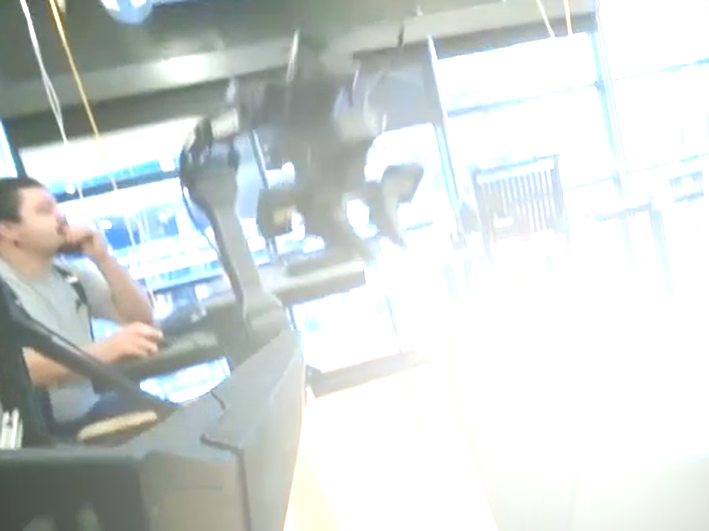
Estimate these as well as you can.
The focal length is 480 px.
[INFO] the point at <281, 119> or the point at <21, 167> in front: the point at <281, 119>
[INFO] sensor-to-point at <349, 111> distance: 0.509 m
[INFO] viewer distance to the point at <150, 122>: 2.962 m
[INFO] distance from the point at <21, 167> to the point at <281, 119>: 3.053 m
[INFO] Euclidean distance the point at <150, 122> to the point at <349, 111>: 2.863 m
